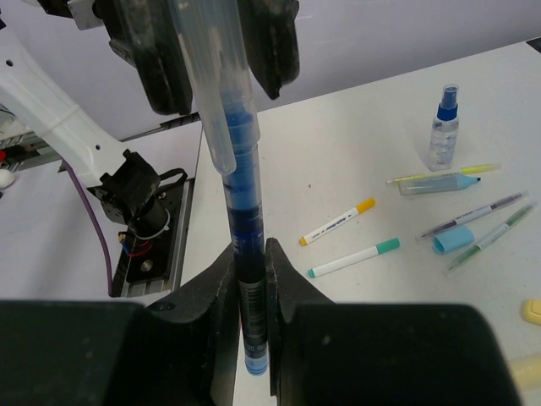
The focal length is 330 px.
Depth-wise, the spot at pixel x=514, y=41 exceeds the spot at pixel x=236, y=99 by 59.5 centimeters.
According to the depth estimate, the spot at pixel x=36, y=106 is 36.5 centimeters from the camera.
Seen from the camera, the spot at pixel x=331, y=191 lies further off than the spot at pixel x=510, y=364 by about 20.5 centimeters.
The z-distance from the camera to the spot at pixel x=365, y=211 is 47.5 centimeters.
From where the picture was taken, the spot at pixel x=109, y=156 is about 42.7 centimeters away.
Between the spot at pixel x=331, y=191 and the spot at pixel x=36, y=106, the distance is 39.7 centimeters.
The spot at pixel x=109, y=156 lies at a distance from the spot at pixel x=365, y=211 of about 35.6 centimeters.
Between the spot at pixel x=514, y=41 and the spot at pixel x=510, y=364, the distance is 65.9 centimeters.
